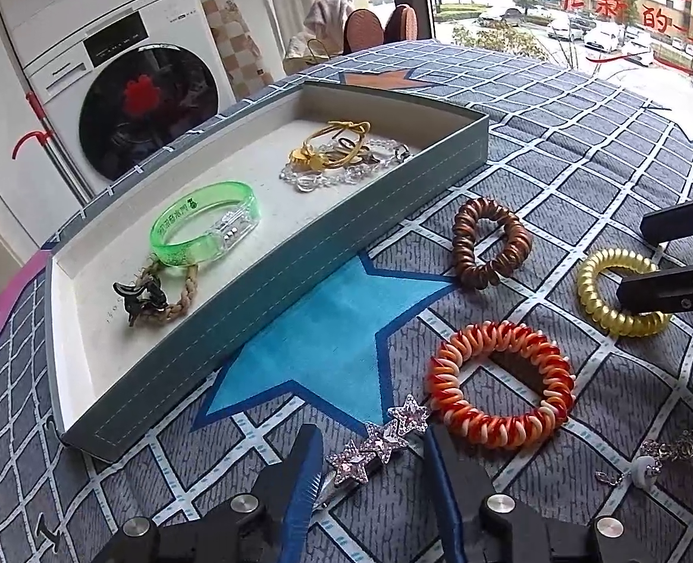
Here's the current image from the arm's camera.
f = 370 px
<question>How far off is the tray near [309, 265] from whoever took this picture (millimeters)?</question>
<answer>Approximately 171 mm.</answer>
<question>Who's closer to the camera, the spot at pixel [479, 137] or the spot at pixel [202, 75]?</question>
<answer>the spot at pixel [479, 137]</answer>
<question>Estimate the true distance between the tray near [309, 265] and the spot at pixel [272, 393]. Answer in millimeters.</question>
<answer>~60 mm</answer>
